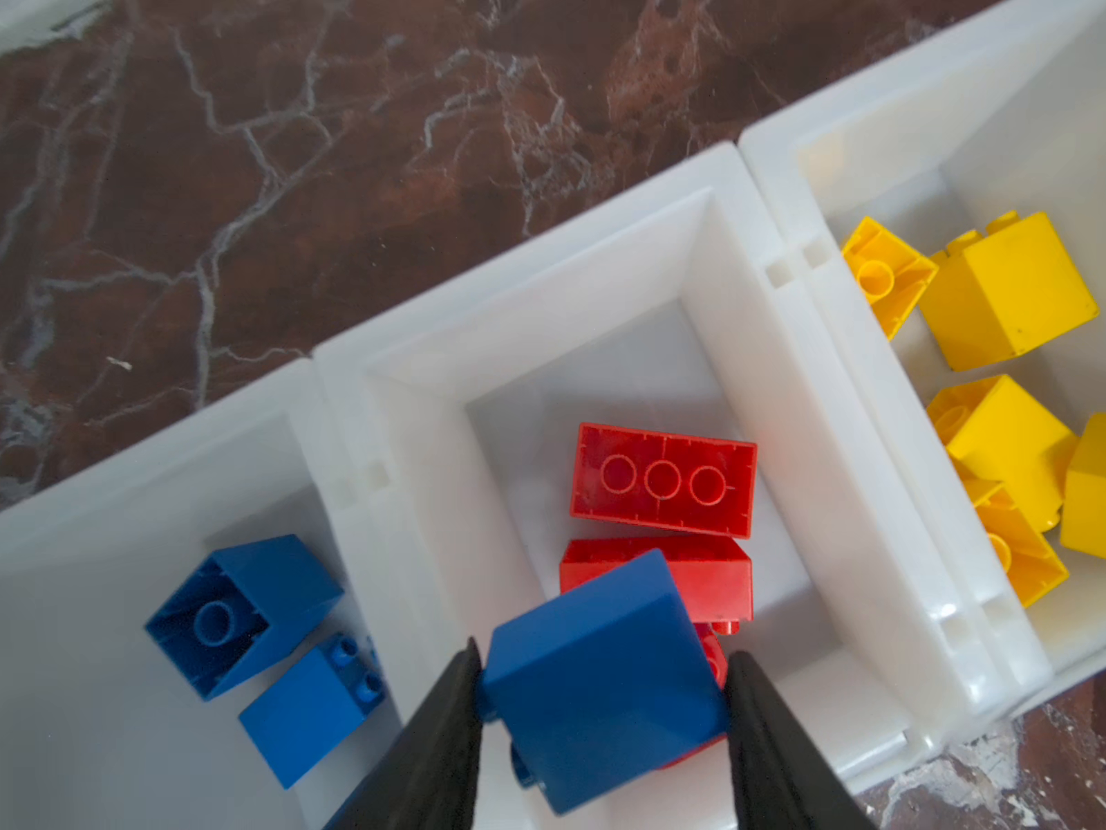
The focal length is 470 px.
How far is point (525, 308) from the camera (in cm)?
13.0
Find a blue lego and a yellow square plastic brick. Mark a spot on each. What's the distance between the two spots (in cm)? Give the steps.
Blue lego: at (258, 595), depth ~ 15.4 cm
Yellow square plastic brick: at (1008, 295), depth ~ 15.8 cm
Gap in the image plane ~ 26.8 cm
Depth gap = 15.8 - 15.4 = 0.4 cm
Distance = sqrt(gap in the image plane**2 + depth gap**2) = sqrt(26.8**2 + 0.4**2) = 26.8 cm
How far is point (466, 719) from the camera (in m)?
0.074
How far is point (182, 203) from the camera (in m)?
0.211
